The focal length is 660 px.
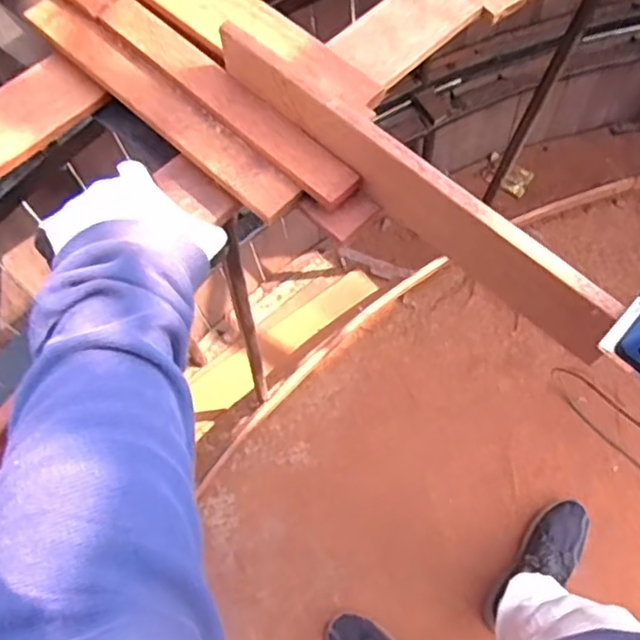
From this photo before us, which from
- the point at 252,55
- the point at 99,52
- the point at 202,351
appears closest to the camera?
the point at 252,55

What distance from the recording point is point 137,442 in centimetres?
30.4

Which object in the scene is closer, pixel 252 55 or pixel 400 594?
pixel 252 55

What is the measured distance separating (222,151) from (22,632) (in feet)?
1.121

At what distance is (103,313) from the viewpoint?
362 millimetres

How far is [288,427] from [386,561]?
12.03 inches

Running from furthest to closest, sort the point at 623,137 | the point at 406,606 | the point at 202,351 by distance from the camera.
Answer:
the point at 623,137 → the point at 202,351 → the point at 406,606

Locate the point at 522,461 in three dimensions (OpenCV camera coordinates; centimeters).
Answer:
(39.6, 27.6, 127.6)

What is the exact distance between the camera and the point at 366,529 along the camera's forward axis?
47.83 inches

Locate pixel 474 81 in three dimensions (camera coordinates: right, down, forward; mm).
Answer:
(299, -460, 1260)

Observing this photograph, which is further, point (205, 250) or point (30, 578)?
point (205, 250)

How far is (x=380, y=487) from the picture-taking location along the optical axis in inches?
49.05

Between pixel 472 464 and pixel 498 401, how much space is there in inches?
5.42

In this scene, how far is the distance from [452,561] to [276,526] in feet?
1.093

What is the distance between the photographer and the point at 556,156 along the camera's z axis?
1.508 metres

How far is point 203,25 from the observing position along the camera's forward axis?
511 mm

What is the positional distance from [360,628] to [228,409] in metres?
0.458

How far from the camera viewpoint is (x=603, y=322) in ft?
1.229

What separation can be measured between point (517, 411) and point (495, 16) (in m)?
0.892

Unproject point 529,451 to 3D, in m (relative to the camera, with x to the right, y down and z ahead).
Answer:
(0.411, 0.258, 1.282)

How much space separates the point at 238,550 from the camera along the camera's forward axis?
1.192m

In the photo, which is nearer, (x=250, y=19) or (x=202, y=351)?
(x=250, y=19)

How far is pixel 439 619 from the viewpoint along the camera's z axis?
1.178m
